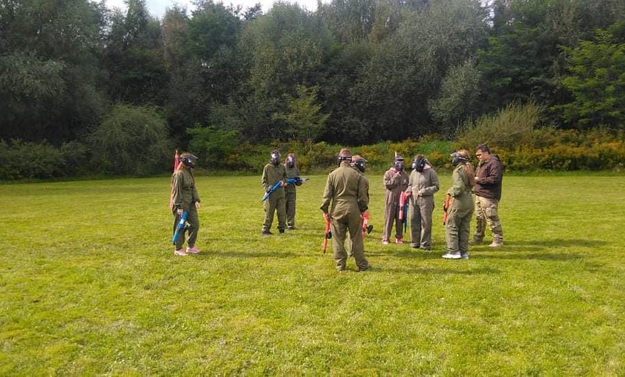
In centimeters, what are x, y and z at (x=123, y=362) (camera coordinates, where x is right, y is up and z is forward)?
(-199, -184, 501)

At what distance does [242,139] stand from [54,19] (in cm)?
1673

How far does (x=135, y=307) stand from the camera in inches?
260

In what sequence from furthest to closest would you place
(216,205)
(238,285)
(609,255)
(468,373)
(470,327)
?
(216,205)
(609,255)
(238,285)
(470,327)
(468,373)

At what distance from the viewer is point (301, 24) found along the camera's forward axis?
146 feet

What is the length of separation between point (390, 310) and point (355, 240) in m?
2.08

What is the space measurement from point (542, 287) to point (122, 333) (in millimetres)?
6064

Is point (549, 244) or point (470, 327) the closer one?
point (470, 327)

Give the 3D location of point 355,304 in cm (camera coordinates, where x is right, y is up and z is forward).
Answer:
(61, -163, 667)

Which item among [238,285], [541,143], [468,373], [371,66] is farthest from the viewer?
[371,66]

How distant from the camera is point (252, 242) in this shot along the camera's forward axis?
10.9 metres

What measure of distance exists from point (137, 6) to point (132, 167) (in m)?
20.3

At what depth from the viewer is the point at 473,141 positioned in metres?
35.3

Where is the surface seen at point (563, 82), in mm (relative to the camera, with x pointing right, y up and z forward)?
(20026, 8452, 37812)

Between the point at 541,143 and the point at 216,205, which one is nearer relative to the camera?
the point at 216,205

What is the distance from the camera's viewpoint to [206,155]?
3919cm

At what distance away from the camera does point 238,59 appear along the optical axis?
4678cm

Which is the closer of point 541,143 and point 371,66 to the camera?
point 541,143

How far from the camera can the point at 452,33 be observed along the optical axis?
41.1 metres

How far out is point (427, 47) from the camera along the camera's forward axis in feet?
136

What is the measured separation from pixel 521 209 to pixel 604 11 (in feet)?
114

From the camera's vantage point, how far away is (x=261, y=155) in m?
39.2

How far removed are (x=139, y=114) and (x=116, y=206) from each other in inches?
768
